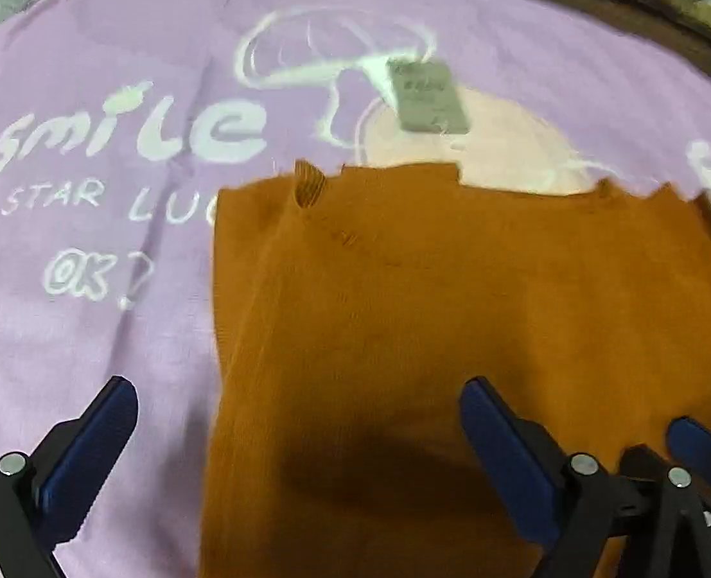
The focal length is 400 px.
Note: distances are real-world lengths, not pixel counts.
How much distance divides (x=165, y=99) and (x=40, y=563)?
0.282m

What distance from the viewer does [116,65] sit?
24.8 cm

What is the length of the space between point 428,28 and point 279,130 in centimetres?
17.7

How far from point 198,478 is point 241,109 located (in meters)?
0.227

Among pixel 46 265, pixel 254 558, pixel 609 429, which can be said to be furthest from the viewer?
pixel 46 265

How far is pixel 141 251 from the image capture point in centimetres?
17.8

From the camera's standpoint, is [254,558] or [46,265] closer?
[254,558]

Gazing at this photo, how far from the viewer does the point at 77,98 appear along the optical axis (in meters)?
0.230

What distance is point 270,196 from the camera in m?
0.179

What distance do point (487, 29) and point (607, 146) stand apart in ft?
0.472

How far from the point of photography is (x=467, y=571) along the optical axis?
0.366ft

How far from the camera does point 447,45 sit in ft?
0.913

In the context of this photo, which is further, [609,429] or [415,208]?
[415,208]

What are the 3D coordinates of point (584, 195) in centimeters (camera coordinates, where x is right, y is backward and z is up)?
(14.3, -20.8, 5.4)

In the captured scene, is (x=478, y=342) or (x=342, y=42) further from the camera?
(x=342, y=42)

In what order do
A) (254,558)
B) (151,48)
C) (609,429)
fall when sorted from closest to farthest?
(254,558)
(609,429)
(151,48)

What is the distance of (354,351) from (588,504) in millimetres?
104

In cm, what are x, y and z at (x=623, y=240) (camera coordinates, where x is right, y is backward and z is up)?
(15.5, -18.6, 2.5)

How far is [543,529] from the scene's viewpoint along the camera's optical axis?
0.066 m

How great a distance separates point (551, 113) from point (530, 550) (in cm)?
28.0

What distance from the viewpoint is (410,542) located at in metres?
0.117

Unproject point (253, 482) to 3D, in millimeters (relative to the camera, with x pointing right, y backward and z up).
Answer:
(-32, -119, -66)

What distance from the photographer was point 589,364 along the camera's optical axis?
5.99 inches
